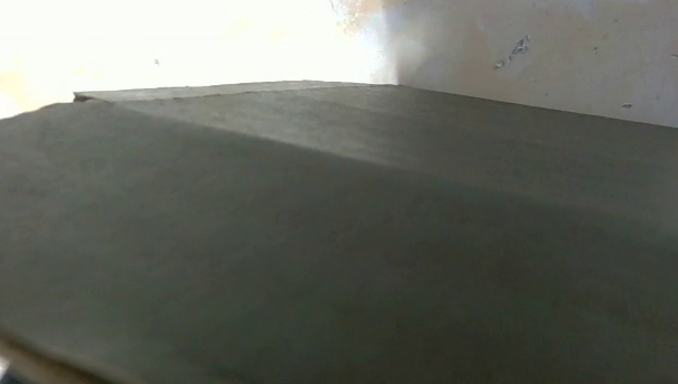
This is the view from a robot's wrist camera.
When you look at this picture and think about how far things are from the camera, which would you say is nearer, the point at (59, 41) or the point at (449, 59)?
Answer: point at (449, 59)
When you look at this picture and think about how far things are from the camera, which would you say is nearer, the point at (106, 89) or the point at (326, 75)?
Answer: point at (326, 75)
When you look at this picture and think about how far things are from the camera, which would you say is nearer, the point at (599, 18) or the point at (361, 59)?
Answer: point at (599, 18)
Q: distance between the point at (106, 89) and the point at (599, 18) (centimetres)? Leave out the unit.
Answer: 17
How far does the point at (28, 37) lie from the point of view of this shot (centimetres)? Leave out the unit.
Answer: 19
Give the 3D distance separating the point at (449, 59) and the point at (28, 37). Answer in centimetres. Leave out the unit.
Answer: 16
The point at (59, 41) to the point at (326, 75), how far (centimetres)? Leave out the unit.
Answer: 11
